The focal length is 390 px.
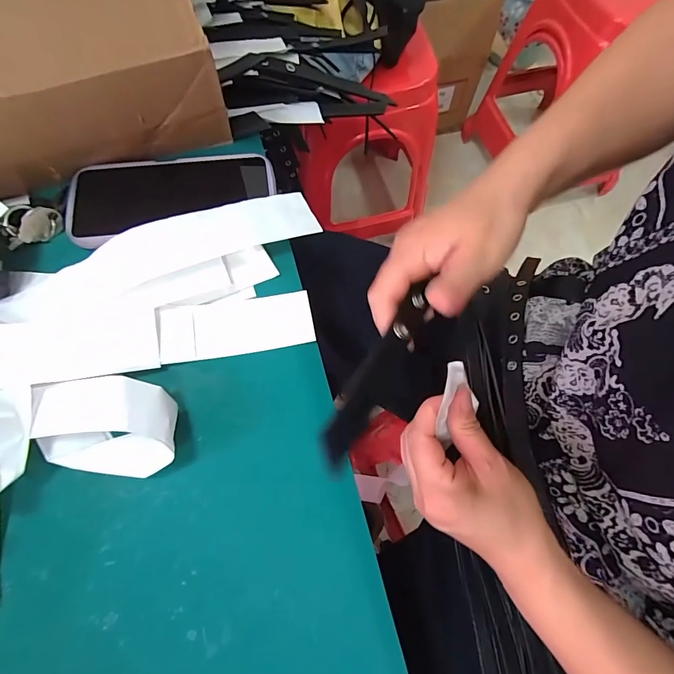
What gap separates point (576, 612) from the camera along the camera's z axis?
8.81 inches

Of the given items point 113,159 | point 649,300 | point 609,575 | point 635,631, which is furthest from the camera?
point 113,159

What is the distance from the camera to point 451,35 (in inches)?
42.15

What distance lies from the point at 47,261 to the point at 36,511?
7.60 inches

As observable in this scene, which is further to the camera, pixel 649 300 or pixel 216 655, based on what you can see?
pixel 216 655

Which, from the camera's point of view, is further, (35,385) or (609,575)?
(609,575)

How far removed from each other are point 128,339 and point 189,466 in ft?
0.332

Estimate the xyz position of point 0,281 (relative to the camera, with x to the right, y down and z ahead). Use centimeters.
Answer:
(-25.2, -4.1, 29.0)

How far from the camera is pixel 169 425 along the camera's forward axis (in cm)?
24.8

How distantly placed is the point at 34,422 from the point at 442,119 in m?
1.476

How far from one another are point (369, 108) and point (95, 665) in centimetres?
51.5

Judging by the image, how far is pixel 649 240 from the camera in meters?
0.211

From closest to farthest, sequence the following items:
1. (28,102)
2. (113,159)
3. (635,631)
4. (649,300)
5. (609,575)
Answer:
(649,300), (635,631), (28,102), (609,575), (113,159)

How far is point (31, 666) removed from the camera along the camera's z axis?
0.224 meters

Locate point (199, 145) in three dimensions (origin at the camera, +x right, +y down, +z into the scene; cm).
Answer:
(-13.0, -18.1, 36.6)

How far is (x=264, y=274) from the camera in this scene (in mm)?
317

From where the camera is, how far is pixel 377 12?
2.111 feet

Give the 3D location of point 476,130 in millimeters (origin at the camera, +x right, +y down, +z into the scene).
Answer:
(486, -719, 1349)

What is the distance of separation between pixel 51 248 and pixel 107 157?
0.093 metres

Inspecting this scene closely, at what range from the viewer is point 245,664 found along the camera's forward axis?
22.6cm

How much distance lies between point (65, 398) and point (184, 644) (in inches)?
6.70

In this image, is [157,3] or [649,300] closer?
[649,300]

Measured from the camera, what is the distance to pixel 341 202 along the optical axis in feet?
4.421
